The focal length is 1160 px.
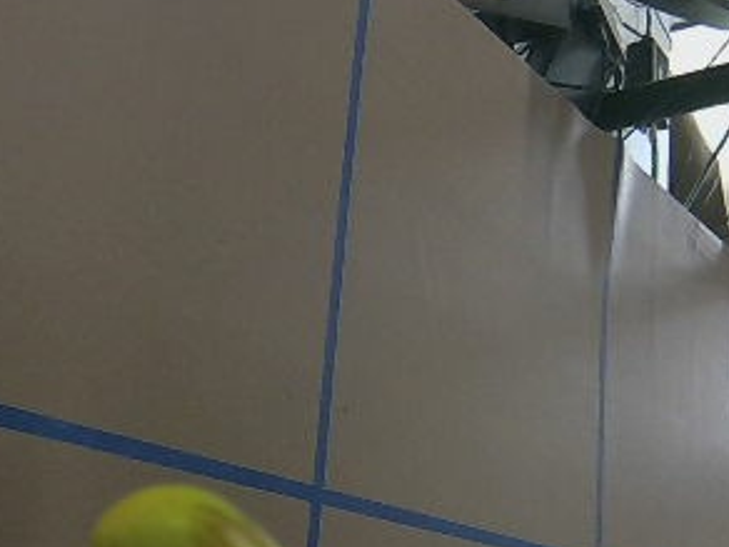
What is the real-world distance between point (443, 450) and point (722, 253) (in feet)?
2.14

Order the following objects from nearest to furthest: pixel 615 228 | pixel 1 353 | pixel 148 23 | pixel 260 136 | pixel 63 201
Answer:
pixel 1 353
pixel 63 201
pixel 148 23
pixel 260 136
pixel 615 228

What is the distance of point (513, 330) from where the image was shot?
921 mm

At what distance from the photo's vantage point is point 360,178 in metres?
0.77

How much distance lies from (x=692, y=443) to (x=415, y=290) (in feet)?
1.74

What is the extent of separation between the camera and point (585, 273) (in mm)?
1041

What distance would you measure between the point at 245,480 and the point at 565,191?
48.8 cm

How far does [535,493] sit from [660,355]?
30.6cm

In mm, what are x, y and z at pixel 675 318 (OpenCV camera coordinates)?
(319, 47, 1210)

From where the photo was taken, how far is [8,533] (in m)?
0.51

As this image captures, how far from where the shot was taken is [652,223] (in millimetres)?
1186

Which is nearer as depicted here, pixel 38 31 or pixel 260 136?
pixel 38 31

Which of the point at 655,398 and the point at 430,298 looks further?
the point at 655,398

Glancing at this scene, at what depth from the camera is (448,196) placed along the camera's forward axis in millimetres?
861

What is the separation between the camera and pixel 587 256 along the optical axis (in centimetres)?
105.0

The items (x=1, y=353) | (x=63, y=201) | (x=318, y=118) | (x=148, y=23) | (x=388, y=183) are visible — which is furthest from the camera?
(x=388, y=183)

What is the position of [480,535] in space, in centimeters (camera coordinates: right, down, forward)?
(8.5, 19.3, 84.7)

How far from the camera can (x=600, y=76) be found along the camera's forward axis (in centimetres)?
128.1

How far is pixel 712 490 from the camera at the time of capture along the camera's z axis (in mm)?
1245

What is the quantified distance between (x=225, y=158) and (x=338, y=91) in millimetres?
128

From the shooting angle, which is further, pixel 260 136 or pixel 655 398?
pixel 655 398

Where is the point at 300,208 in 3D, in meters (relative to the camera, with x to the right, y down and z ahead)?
(-0.039, -0.040, 0.716)

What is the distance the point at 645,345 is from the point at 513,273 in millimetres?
264
